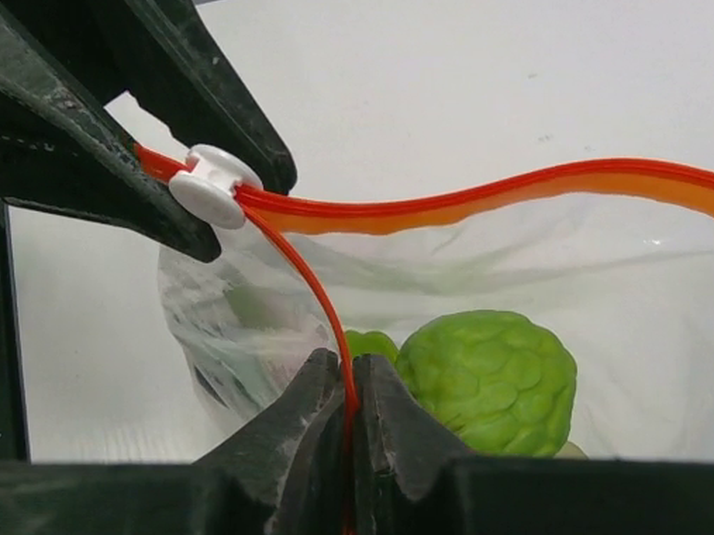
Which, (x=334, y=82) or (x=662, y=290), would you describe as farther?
(x=334, y=82)

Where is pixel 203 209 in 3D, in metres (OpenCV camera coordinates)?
(-0.034, -0.013, 0.137)

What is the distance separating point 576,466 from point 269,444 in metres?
0.060

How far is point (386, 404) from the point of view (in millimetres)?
104

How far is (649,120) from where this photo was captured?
1.701 feet

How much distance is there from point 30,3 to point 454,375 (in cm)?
17.0

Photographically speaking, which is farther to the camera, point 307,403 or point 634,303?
point 634,303

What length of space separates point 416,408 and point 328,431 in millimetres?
16

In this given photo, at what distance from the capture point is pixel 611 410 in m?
0.388

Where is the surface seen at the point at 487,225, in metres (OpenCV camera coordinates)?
(0.099, -0.031, 0.461)

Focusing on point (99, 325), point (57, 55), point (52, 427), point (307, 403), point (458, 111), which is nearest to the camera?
point (307, 403)

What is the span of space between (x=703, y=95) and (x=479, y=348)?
44.4 cm

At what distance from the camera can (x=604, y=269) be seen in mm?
443

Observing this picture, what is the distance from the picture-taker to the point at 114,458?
377 millimetres

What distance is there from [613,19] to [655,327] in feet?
1.073

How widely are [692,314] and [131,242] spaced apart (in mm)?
411

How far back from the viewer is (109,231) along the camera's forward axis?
465 millimetres

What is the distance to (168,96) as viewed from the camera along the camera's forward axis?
6.08 inches

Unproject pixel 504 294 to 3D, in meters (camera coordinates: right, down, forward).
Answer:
(0.106, 0.020, 0.433)

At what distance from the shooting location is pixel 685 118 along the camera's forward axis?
1.700ft

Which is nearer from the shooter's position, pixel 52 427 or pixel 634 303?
pixel 52 427

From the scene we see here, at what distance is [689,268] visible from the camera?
0.443 meters

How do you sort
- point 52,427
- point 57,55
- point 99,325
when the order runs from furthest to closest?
point 99,325, point 52,427, point 57,55
